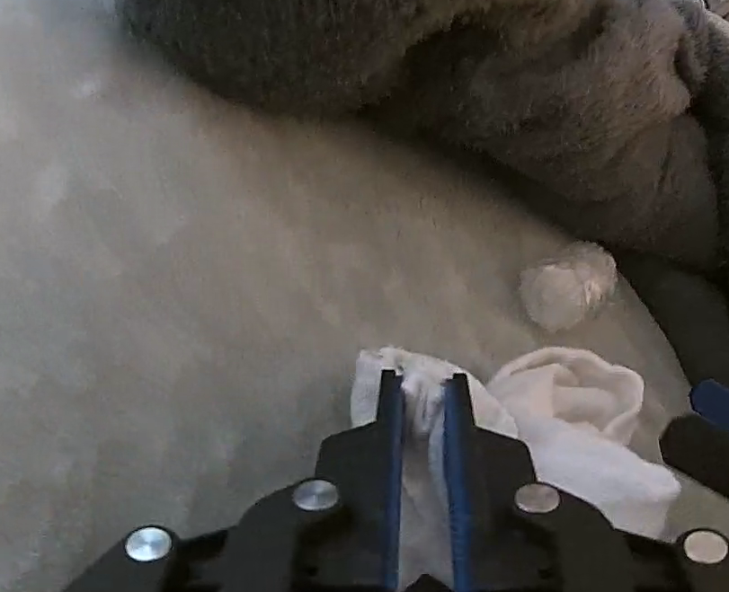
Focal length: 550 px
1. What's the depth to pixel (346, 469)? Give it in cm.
9.5 cm.
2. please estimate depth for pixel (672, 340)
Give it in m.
0.359 m.
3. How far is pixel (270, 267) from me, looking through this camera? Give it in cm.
16.0 cm.
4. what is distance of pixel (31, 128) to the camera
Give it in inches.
5.1 in.
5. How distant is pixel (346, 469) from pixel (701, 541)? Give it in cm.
6.0 cm.
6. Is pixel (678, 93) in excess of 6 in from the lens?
Yep.
